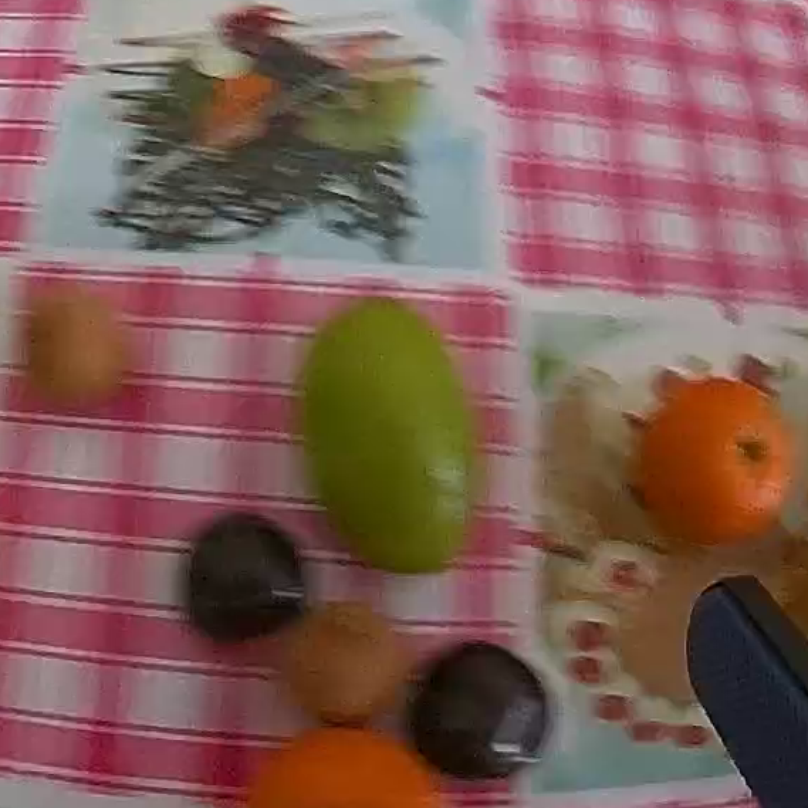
If the items were listed from top to bottom as they appear in the image, would the brown kiwi-like fruit @ (x=342, y=656) come before the green mango @ (x=385, y=433)?
Answer: No.
Sweeping your gaze down the frame from its upper edge, which would you notice first, the brown kiwi-like fruit @ (x=342, y=656) or the green mango @ (x=385, y=433)?
Answer: The green mango.
